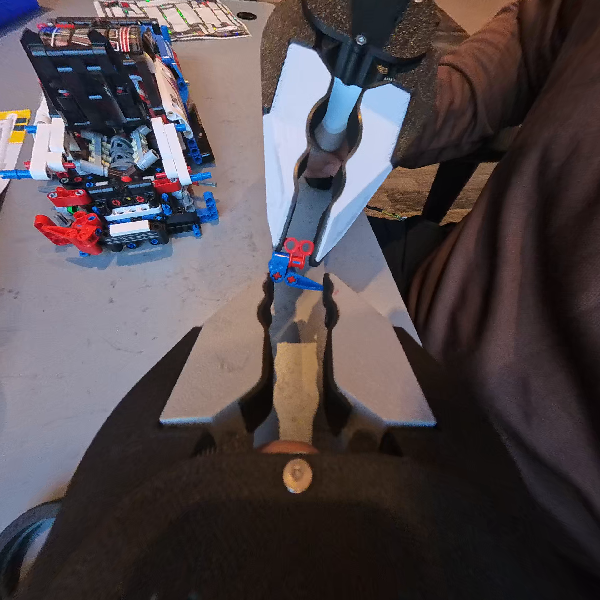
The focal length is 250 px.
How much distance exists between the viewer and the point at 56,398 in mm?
144

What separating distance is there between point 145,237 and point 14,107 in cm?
25.4

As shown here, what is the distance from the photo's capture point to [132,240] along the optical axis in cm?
17.8

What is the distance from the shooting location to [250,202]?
0.763 ft

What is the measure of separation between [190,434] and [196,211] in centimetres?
19.2

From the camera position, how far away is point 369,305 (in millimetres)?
105

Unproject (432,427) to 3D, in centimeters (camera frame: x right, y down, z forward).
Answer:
(3.3, 3.2, 6.2)

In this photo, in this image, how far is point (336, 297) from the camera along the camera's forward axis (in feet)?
0.361

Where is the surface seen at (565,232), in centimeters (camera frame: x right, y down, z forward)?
(16.4, -4.1, 15.6)

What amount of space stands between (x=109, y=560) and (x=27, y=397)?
0.162m

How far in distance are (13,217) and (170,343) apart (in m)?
0.171

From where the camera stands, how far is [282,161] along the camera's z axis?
4.72 inches

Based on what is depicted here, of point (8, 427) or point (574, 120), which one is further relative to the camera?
point (574, 120)

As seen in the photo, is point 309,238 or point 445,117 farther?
point 445,117

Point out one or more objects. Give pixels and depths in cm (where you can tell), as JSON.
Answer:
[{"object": "grey table", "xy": [97, 324], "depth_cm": 16.6}, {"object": "red connector", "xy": [298, 249], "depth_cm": 12.7}, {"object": "partly built Lego car", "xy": [113, 130]}, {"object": "brown sleeve", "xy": [519, 227], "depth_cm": 18.5}]

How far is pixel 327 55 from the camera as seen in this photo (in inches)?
5.18

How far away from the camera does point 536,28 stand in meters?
0.236
